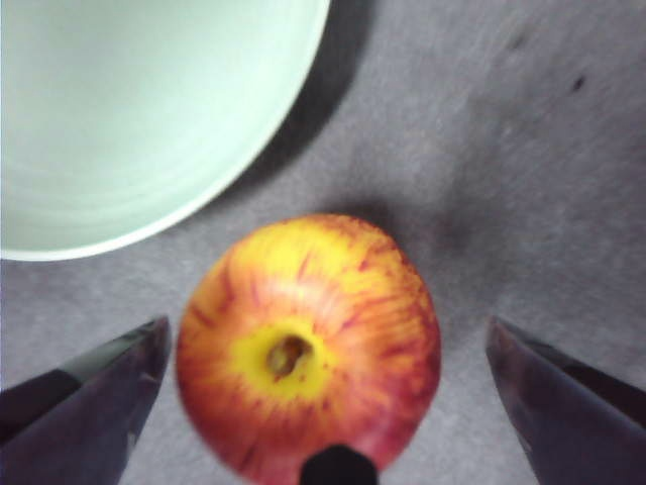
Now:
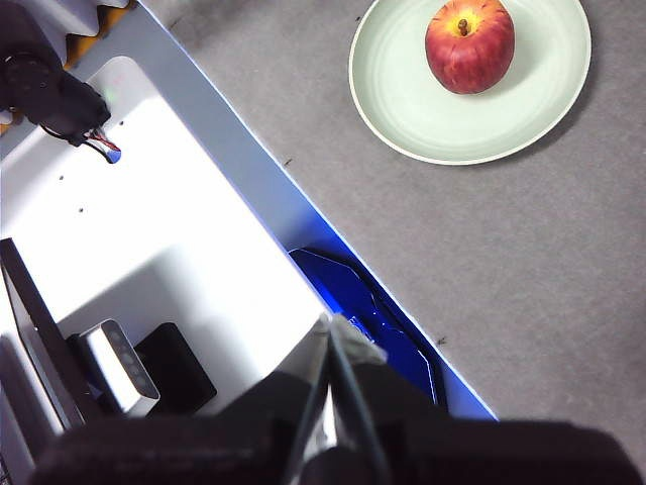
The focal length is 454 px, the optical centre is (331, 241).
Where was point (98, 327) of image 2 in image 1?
out of view
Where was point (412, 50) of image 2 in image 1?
out of view
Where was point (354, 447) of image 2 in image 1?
on the gripper
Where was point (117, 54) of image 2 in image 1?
out of view
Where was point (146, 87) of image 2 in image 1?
out of view
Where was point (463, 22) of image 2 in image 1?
out of view
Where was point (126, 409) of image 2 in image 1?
out of view
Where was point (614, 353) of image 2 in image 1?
out of view
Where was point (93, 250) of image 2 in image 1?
out of view
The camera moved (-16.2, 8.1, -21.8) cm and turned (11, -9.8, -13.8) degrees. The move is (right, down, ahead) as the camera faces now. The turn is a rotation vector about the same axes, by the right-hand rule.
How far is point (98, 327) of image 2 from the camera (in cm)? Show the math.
Same point in image 1: out of view, so can't triangulate
Depth by eye ≈ 33.4 cm
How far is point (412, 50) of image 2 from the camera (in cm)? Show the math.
Same point in image 1: out of view, so can't triangulate
Depth by eye ≈ 43.3 cm
